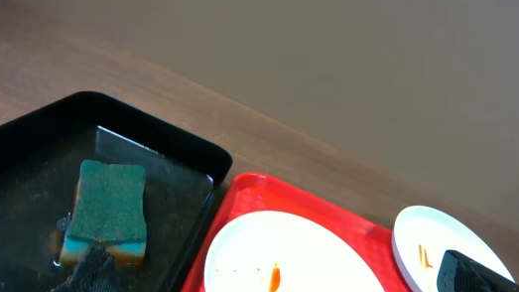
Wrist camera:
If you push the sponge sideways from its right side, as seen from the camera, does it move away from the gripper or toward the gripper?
Away from the gripper.

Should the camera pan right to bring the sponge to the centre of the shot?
No.

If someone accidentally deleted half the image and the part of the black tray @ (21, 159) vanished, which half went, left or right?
Left.

